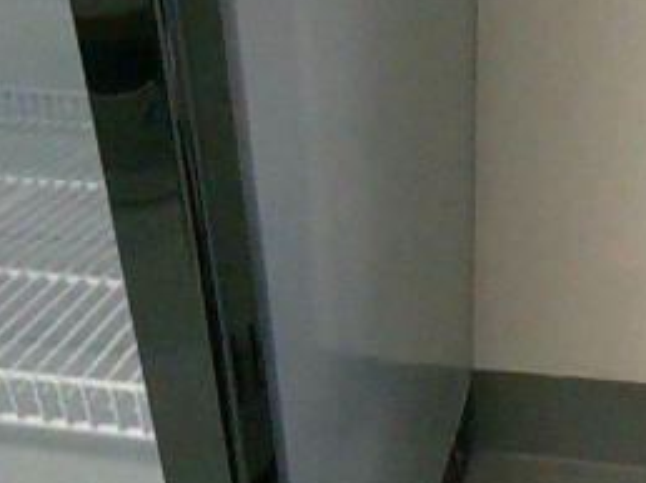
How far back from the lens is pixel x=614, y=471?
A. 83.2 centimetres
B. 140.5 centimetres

A

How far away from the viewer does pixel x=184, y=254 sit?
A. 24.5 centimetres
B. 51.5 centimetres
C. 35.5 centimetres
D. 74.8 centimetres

C

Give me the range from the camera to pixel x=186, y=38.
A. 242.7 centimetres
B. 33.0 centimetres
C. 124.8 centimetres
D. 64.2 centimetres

B

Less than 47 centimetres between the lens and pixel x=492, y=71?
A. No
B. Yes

A

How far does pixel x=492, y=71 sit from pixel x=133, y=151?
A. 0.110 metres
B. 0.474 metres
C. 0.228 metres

B

